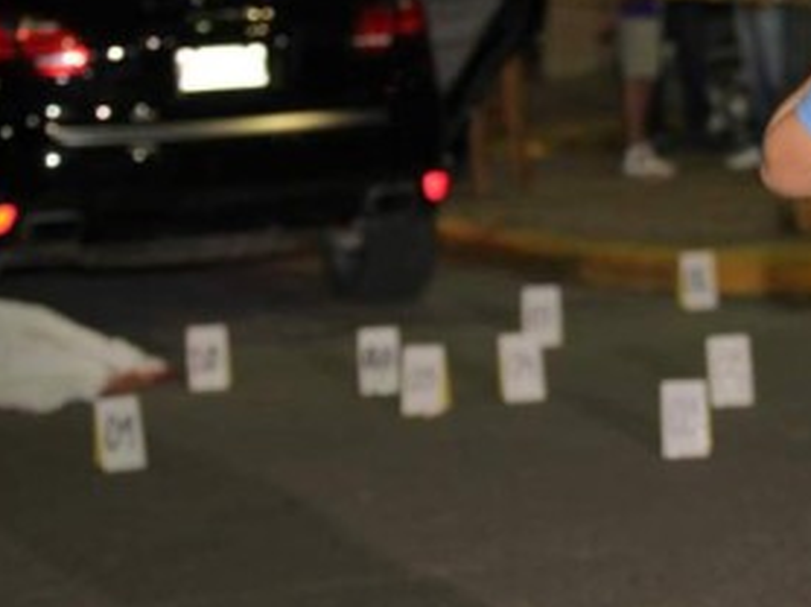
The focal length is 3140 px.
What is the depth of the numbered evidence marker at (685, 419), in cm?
934.4
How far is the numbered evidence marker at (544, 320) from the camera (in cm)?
1146.1
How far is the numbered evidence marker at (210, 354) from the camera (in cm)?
1089.8
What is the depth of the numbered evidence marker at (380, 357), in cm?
1062.5
